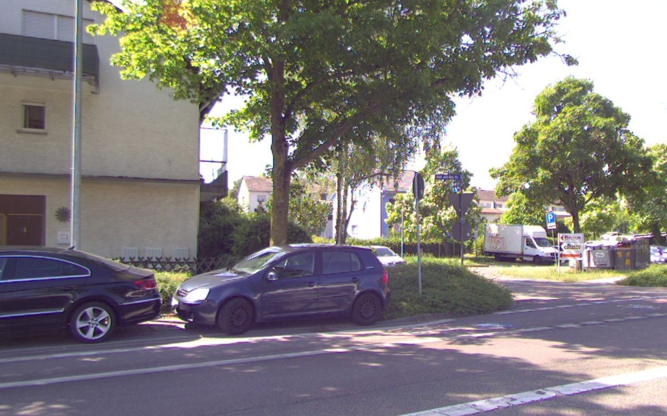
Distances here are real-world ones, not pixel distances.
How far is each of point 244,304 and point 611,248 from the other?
28.1 m

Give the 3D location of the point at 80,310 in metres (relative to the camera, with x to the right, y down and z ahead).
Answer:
(-3.85, 1.51, 8.49)

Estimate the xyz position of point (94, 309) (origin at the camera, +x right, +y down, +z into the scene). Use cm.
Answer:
(-365, 150, 848)

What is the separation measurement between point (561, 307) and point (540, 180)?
15523mm

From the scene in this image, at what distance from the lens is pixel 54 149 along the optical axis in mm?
17233

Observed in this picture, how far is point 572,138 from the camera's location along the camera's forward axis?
2659 cm

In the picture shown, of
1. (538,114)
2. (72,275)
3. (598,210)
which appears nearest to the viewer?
(72,275)

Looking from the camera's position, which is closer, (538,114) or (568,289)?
(568,289)

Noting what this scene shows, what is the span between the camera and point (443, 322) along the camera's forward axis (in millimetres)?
10120

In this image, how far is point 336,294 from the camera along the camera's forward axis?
33.8 feet

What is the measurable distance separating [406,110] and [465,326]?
6.06m

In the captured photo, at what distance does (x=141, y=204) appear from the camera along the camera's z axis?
18.0 m

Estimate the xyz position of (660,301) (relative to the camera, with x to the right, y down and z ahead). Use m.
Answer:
(7.90, 2.17, 12.85)

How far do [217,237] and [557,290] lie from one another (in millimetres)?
11200

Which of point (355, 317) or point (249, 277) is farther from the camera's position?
point (355, 317)

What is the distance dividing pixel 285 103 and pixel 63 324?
23.3 feet

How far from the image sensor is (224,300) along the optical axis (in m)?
9.21

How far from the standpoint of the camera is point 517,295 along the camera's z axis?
607 inches

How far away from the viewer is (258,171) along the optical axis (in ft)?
47.4

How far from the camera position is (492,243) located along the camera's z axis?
4746 cm

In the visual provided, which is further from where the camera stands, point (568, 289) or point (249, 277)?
point (568, 289)

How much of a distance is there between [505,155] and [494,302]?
17.4 meters

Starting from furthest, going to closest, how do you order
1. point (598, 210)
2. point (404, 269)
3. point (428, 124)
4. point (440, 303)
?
1. point (598, 210)
2. point (428, 124)
3. point (404, 269)
4. point (440, 303)
